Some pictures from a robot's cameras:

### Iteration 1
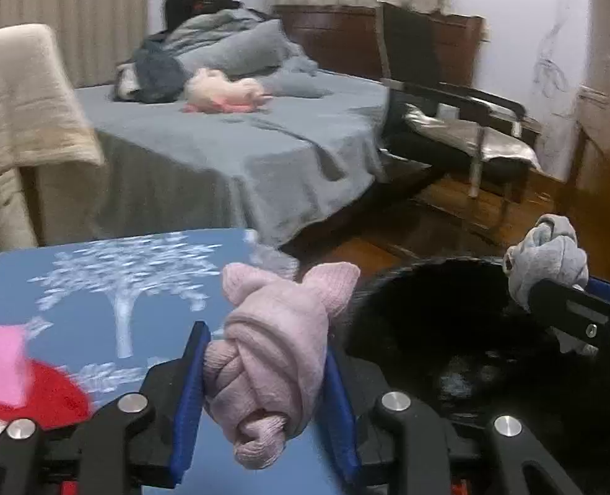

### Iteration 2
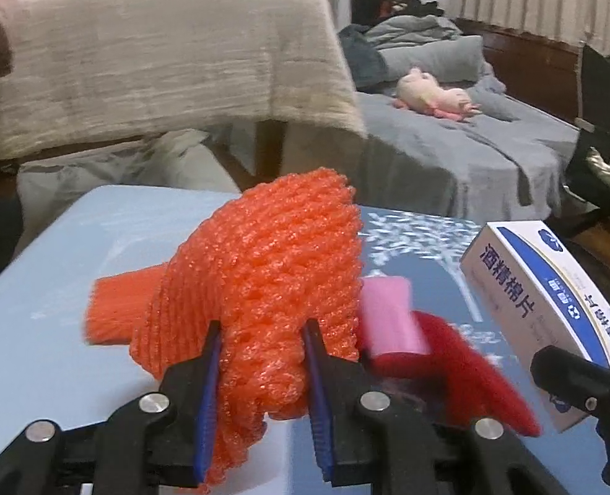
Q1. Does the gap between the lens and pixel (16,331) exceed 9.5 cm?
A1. yes

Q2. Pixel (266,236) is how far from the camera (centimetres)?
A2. 13.2 cm

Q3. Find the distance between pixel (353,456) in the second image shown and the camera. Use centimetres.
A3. 6.7 cm

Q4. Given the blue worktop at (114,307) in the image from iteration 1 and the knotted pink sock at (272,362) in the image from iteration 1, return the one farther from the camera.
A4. the blue worktop

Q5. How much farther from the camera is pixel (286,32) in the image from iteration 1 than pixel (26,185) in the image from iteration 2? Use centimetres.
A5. 136.3 cm

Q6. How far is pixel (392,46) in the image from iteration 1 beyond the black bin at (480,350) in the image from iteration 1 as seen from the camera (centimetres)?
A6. 77.3 cm

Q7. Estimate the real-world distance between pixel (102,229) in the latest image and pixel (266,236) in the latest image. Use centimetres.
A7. 31.2 cm

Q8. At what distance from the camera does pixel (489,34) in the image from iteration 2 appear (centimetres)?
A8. 241.7 cm

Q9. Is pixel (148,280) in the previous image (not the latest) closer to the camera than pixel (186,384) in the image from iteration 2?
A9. no

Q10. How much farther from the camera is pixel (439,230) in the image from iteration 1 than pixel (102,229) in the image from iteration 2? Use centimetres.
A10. 121.5 cm

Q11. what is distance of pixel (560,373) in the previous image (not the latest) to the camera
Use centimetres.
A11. 33.9 cm

